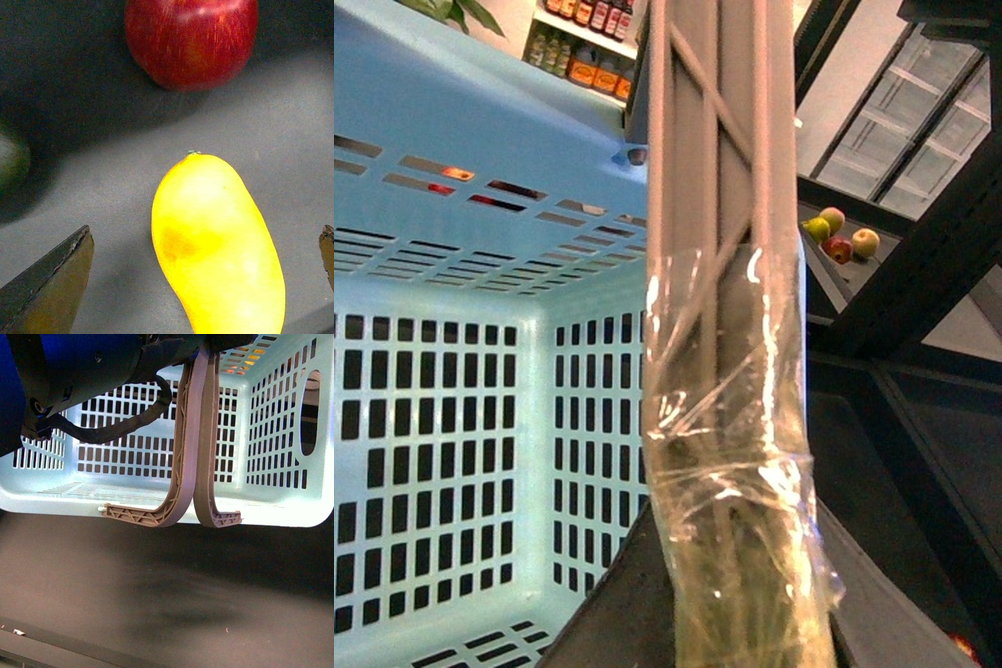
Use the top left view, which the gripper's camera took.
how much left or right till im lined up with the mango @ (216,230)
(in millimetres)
9 millimeters to the right.
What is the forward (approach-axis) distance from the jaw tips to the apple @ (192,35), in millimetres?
61 millimeters.
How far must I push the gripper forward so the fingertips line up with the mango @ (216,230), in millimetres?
19 millimeters.
